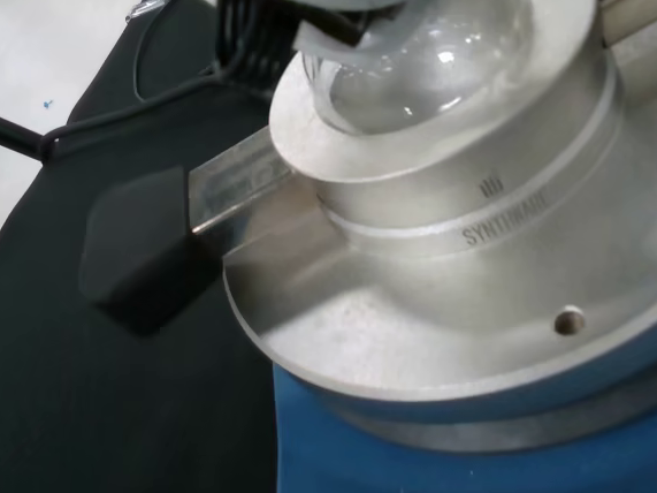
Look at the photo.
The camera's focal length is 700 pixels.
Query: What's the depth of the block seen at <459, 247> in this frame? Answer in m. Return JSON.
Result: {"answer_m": 0.149}
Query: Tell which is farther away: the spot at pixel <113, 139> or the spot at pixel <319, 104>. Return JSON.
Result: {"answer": "spot at pixel <113, 139>"}
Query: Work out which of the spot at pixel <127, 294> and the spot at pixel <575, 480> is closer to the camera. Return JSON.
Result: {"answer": "spot at pixel <575, 480>"}
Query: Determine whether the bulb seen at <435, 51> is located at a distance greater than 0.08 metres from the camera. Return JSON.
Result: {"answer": true}
